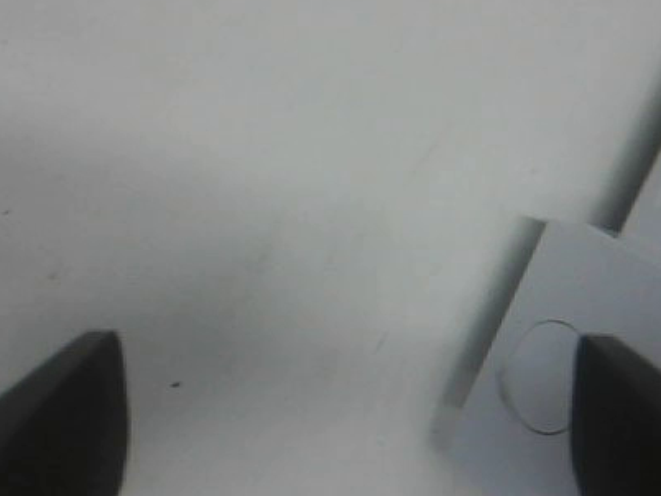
How far into the scene is point (546, 376), counting from the camera?
About 27.6 centimeters.
How far does point (257, 102) sit from point (193, 237)?
About 4.3 centimeters.
I want to know how far point (305, 12) is from the camera.
About 22.6 centimeters.
